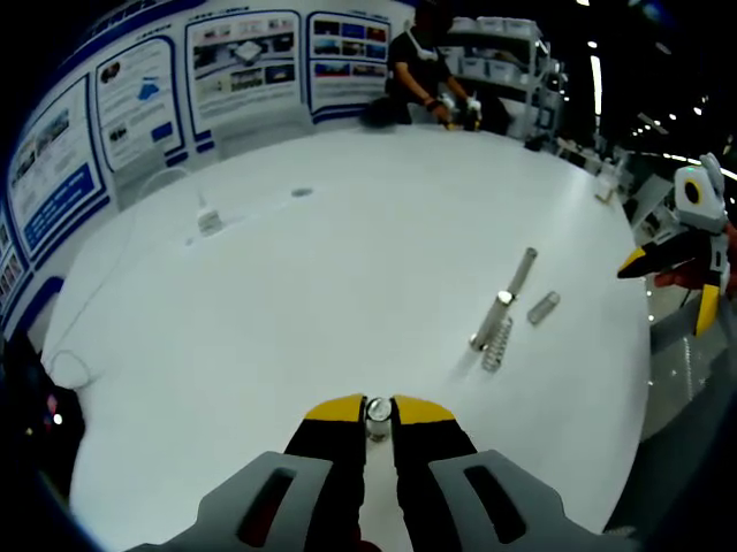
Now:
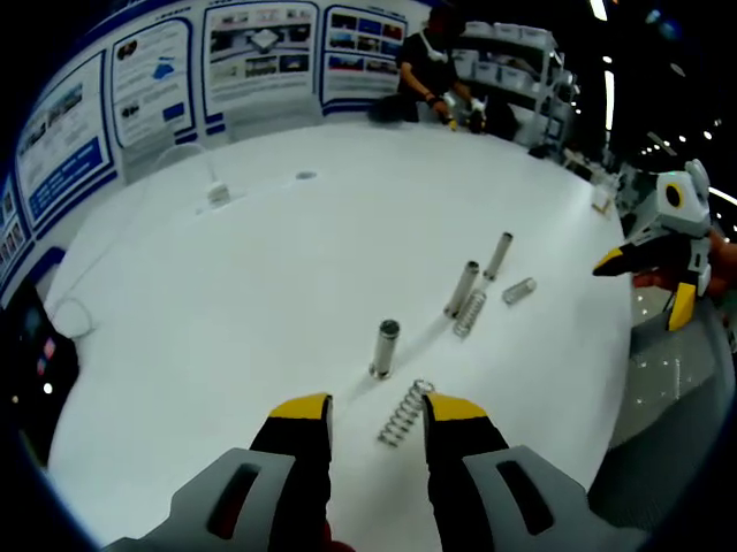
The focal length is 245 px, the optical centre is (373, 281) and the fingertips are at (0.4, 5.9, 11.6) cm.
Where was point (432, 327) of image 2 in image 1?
[459, 362]
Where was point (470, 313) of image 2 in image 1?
[498, 342]
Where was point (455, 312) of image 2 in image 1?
[482, 344]
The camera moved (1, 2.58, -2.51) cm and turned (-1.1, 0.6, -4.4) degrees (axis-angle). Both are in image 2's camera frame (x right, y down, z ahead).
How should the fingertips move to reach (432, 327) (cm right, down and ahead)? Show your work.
Match in image 1: (459, 362)
Lens distortion: too large to triangulate
Depth: about 20.5 cm
Right of the camera: about 5.1 cm
Down from the camera: about 3.9 cm
Offset = (right, down, depth) - fingertips = (5.1, 3.9, 20.5) - (0.4, 5.9, 11.6) = (4.7, -2.0, 8.9) cm
Is that point where the fingertips would close? no
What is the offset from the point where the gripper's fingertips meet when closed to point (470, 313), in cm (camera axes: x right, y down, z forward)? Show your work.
Match in image 1: (498, 342)
Lens distortion: too large to triangulate
Depth: about 20.8 cm
Right of the camera: about 8.8 cm
Down from the camera: about 2.8 cm
Offset = (right, down, depth) - fingertips = (8.8, 2.8, 20.8) - (0.4, 5.9, 11.6) = (8.4, -3.1, 9.2) cm
Is that point where the fingertips would close? no
